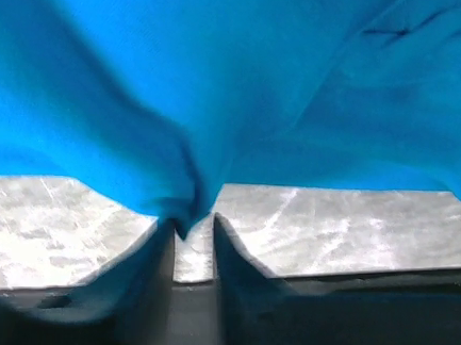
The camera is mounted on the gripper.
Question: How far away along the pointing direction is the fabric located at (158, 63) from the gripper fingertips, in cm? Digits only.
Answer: 1.3

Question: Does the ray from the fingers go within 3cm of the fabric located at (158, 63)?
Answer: No.

